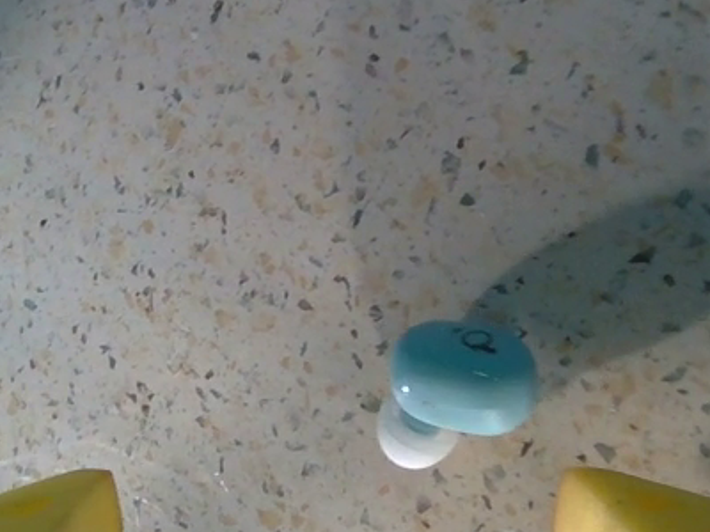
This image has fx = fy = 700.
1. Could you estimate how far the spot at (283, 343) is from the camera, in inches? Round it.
5 inches
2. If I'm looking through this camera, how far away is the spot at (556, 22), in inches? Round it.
4 inches
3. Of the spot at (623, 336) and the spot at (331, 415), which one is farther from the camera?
the spot at (331, 415)
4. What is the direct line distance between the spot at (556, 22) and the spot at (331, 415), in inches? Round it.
3 inches
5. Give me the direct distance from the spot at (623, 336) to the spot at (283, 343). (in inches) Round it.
2 inches
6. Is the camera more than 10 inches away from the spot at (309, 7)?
no
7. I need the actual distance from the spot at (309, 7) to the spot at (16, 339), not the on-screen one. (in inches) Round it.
4 inches
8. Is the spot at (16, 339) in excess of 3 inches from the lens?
yes
